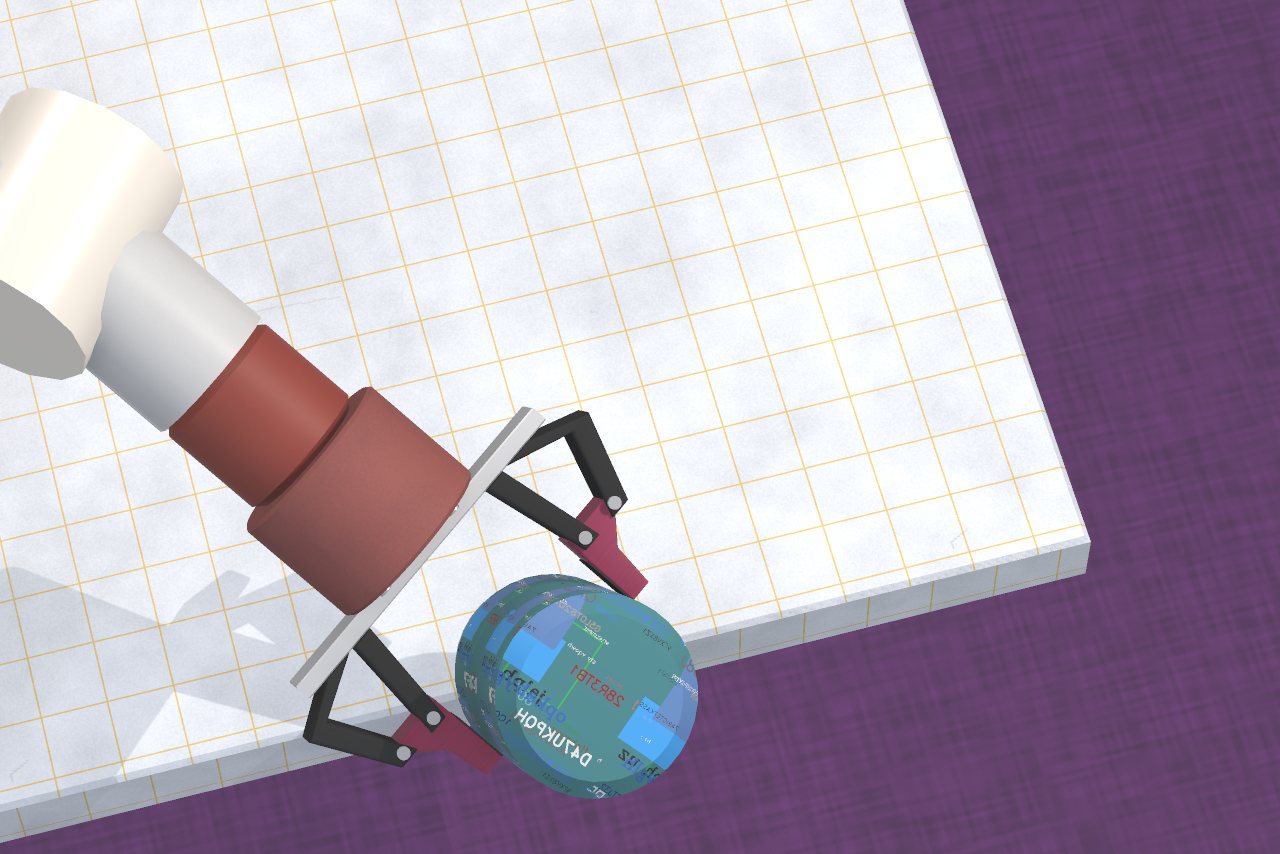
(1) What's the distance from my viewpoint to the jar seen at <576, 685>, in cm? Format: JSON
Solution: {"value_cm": 153}
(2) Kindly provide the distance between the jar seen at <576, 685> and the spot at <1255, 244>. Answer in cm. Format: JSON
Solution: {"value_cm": 110}
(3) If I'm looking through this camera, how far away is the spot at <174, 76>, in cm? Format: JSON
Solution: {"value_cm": 180}
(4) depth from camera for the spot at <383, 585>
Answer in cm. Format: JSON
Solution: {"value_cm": 155}
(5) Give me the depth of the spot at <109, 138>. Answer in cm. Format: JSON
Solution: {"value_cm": 154}
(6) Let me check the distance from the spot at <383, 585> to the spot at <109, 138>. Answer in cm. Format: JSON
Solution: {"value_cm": 17}
